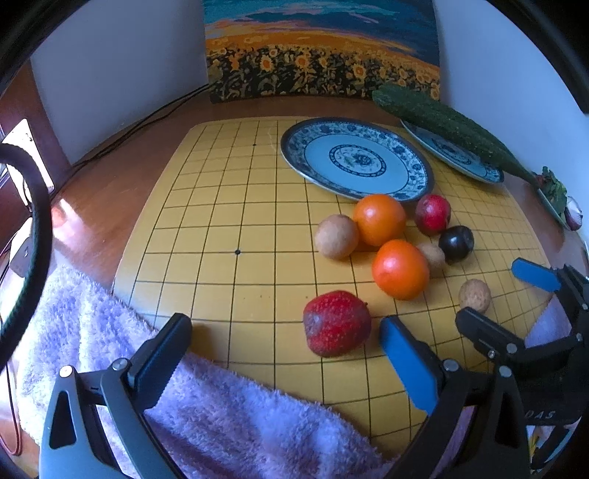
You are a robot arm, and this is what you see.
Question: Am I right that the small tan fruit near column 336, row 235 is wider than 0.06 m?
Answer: No.

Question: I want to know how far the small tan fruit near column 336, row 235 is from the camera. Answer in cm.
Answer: Approx. 12.2 cm.

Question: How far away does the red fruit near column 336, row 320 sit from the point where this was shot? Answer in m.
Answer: Approx. 0.087 m.

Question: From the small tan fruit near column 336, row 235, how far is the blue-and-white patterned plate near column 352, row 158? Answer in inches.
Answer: Approx. 4.5 in.

